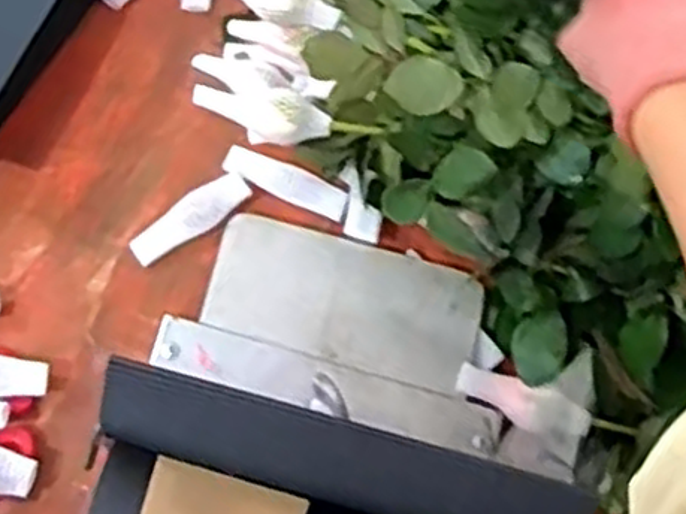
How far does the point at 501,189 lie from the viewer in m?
0.590

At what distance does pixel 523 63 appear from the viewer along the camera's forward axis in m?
0.567

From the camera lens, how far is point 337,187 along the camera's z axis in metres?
0.669

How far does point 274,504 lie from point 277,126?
0.709 ft

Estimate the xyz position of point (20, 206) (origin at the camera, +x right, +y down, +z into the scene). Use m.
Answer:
(-0.224, -0.034, 0.634)

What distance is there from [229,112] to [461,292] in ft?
0.656

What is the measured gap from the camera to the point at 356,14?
55.7 centimetres

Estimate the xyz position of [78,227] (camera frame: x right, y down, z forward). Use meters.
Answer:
(-0.182, -0.020, 0.636)

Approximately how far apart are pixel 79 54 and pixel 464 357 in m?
0.343

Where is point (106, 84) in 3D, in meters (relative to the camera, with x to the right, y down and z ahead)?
(-0.171, -0.125, 0.663)

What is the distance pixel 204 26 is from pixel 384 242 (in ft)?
0.691

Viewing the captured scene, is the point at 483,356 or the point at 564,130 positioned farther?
the point at 483,356

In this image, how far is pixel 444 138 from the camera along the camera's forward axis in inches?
22.46

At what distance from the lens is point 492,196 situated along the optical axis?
0.592 metres

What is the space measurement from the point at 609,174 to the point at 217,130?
26.2 centimetres

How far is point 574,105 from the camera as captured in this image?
22.43 inches

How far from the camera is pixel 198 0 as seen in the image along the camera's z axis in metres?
0.693

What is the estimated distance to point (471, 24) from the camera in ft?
1.904

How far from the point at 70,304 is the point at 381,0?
0.284m

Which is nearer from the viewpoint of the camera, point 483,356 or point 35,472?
point 35,472
